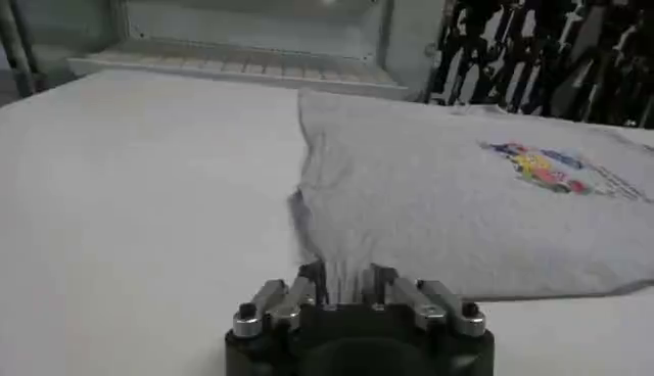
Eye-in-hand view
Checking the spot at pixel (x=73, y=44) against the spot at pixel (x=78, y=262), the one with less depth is the spot at pixel (x=78, y=262).
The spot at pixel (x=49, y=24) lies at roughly 0.806 m from the camera.
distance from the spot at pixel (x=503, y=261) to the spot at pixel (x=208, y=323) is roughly 0.198 m
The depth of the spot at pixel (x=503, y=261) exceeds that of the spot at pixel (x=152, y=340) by 0.076 m.
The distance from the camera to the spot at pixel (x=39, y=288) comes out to 0.178 m.
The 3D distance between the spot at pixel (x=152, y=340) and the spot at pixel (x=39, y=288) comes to 0.073 m.
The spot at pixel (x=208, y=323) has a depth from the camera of 0.176 m.
